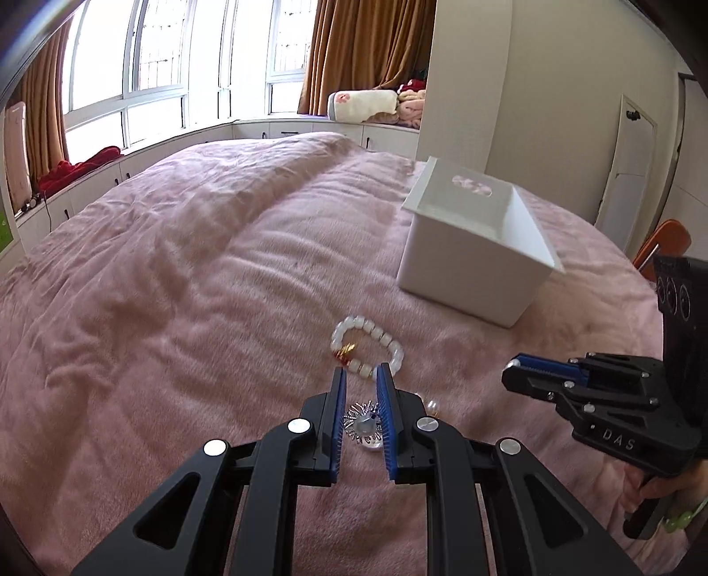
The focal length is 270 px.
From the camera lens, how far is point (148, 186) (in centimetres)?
55.9

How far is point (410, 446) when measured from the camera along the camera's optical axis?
0.074 meters

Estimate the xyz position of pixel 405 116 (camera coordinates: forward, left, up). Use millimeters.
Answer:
(1394, -302, 1188)

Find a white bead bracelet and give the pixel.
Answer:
(367,348)

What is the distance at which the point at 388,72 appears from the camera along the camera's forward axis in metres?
1.451

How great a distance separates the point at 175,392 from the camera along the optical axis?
0.554 ft

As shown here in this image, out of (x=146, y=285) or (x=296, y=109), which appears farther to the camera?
(x=296, y=109)

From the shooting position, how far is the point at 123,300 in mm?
205

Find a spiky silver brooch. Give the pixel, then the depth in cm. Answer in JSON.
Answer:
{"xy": [362, 423], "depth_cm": 11.0}

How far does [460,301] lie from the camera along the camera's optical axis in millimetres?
288

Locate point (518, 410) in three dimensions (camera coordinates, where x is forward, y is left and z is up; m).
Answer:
(0.212, -0.153, -0.100)

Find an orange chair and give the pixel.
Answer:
(664, 244)

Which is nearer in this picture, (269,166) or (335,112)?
(269,166)

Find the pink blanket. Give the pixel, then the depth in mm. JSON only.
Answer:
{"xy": [177, 288], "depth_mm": 245}

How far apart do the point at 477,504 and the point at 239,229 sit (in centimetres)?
38.5

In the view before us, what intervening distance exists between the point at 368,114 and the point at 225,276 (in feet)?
5.357

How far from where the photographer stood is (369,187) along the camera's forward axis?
19.95 inches

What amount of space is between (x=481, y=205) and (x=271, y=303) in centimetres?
42.5

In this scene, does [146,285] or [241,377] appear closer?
[241,377]

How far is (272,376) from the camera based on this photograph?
7.97 inches

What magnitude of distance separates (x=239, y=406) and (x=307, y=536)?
10.6 cm
